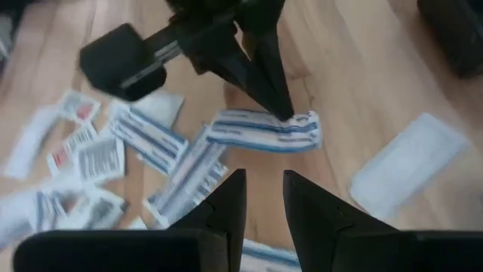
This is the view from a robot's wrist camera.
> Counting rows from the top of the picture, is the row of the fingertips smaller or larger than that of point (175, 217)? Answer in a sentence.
The row number is smaller for the fingertips.
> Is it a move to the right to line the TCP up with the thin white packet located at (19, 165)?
no
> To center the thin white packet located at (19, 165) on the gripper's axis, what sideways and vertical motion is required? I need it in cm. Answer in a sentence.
It's 25.8 centimeters to the left and 6.8 centimeters down.
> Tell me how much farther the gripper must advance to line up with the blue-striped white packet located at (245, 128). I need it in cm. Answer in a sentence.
That'd be 8.1 centimeters.
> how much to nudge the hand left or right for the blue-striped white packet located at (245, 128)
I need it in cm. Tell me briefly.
Estimate: 0.9 centimeters to the left.
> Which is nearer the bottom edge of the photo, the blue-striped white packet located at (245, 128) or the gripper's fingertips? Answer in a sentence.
The gripper's fingertips are nearer the bottom of the photo than the blue-striped white packet located at (245, 128).
